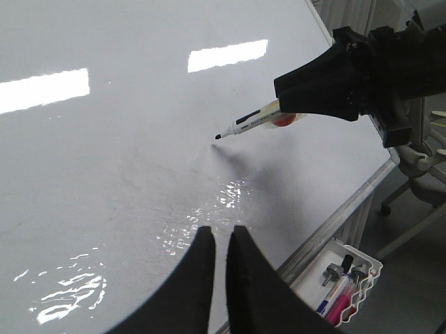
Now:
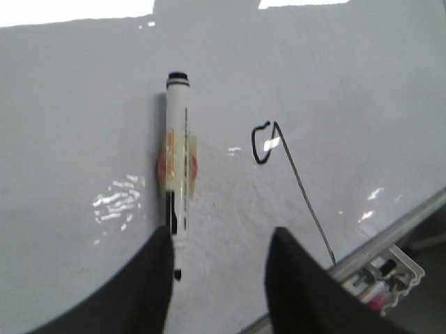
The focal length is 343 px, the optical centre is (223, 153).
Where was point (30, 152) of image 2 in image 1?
[32, 193]
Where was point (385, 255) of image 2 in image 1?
[340, 252]
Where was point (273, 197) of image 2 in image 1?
[231, 205]
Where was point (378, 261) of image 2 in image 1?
[336, 259]
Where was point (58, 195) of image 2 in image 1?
[59, 223]
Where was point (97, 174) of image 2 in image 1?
[87, 204]
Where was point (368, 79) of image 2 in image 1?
hidden
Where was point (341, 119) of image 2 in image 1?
[271, 138]
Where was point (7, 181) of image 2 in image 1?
[18, 218]
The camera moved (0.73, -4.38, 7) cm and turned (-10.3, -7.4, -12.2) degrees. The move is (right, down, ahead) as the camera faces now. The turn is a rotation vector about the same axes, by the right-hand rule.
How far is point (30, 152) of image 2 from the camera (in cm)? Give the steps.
In image 1: (32, 193)
Lens distortion: small
With the camera's turn undone = (32, 193) rotated by (10.3, 7.4, 12.2) degrees = (88, 96)
Disparity in x = 88 - 30 = 58 px
Pixels from centre = 88 - 223 = -135 px
Depth = (focal length × move right - pixels from centre × move ahead) / disparity = (343 × 0.73 - (-135) × 7) / 58 = (250.39 - (-945)) / 58 = 1195.39 / 58 = 20.6 cm
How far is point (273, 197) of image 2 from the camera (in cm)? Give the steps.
In image 1: (231, 205)
Lens distortion: small
With the camera's turn undone = (231, 205) rotated by (10.3, 7.4, 12.2) degrees = (270, 149)
Disparity in y = 149 - 197 = -48 px
Pixels from centre = 149 - 153 = -4 px
Depth = (focal length × move down - pixels from centre × move ahead) / disparity = (343 × (-4.38) - (-4) × 7) / (-48) = (-1502.34 - (-28)) / (-48) = -1474.34 / (-48) = 30.7 cm
